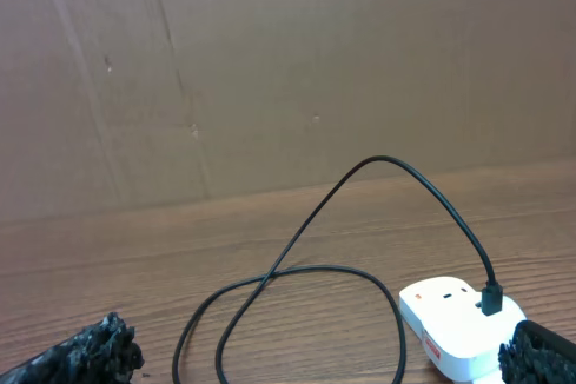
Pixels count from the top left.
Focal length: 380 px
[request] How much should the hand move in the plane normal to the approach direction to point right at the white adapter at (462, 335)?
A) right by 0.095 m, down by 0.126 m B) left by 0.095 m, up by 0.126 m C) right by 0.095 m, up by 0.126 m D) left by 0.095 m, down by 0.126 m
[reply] A)
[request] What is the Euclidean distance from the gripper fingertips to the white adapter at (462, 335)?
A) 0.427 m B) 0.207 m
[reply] B)
